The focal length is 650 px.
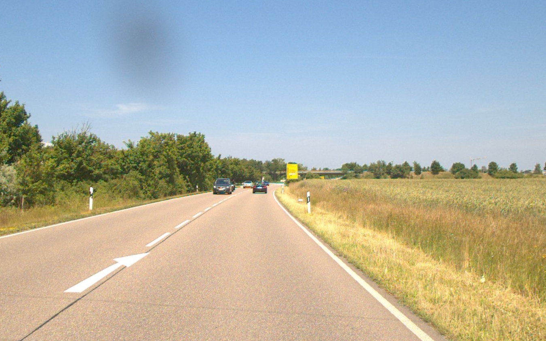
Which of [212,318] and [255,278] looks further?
[255,278]

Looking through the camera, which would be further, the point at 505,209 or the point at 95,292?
the point at 505,209

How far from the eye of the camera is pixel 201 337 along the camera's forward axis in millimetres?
6314

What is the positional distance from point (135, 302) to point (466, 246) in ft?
29.1

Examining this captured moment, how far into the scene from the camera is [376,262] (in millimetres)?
11889

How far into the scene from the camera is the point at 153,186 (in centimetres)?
5436

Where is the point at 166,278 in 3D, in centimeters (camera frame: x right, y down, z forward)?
(-165, 159, 1008)

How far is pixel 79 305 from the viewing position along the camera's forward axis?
781cm

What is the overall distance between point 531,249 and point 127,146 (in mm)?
46605

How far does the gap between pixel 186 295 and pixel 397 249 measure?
7873mm

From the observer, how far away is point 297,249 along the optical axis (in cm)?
1477

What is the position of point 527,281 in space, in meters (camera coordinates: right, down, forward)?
(3.85, 1.59, 9.92)

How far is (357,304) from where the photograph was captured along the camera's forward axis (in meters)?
8.25

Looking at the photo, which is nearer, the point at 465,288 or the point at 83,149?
the point at 465,288

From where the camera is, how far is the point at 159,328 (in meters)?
6.64

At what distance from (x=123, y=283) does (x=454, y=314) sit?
15.5 feet

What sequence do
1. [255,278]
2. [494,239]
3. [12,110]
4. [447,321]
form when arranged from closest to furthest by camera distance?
[447,321] → [255,278] → [494,239] → [12,110]

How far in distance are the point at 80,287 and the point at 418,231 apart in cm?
1079

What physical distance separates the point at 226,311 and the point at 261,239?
31.2 feet

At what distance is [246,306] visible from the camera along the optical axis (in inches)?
312

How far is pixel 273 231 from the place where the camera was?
19.6 m

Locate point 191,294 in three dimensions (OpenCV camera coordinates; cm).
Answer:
(-109, 159, 870)

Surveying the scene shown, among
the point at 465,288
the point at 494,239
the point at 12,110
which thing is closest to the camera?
the point at 465,288
